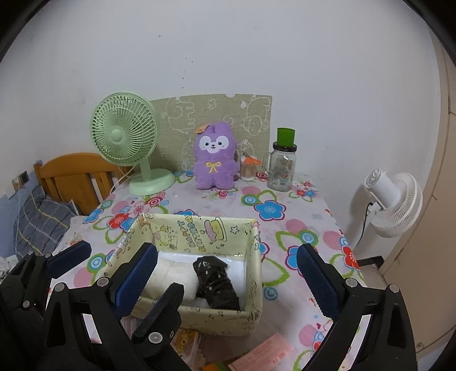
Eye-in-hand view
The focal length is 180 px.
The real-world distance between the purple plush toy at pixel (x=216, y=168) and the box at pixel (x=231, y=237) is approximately 28.0 centimeters.
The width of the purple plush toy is 12.2 centimeters.
